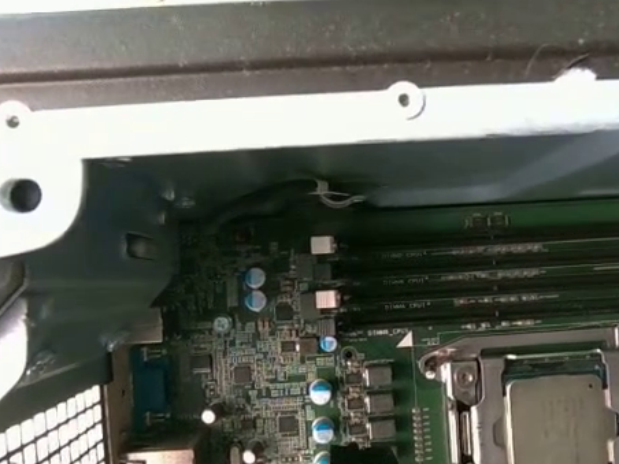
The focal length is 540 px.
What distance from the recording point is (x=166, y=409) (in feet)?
0.690

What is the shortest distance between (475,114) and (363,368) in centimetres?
15.9

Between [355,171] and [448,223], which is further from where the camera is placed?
[448,223]

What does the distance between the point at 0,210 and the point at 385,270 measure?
16.3cm

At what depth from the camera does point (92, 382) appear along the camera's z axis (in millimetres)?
171

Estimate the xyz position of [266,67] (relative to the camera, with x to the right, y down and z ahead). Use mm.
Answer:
(-5, -21, 71)

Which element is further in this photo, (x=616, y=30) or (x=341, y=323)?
(x=341, y=323)

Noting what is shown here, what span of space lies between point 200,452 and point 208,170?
0.112 metres

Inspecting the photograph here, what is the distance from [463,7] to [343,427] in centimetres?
17.9

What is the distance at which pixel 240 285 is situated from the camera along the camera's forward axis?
0.218 metres

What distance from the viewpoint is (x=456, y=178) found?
0.185 metres

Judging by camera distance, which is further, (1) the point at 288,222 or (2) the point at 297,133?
(1) the point at 288,222

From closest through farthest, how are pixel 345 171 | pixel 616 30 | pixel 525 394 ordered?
pixel 616 30, pixel 345 171, pixel 525 394

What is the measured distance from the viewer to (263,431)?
0.700 ft

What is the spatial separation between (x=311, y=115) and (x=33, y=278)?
2.04 inches

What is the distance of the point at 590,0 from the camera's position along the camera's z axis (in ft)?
0.229

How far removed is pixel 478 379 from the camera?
210 millimetres

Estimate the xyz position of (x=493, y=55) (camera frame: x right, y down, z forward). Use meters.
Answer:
(0.024, -0.023, 0.070)

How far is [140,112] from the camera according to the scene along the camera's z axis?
7.1 cm

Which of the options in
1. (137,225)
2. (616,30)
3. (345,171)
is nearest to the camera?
(616,30)

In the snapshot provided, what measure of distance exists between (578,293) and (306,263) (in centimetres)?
11.2

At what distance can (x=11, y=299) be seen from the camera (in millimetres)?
85

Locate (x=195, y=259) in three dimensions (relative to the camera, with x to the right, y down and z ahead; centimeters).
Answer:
(-4.6, 1.1, 21.9)
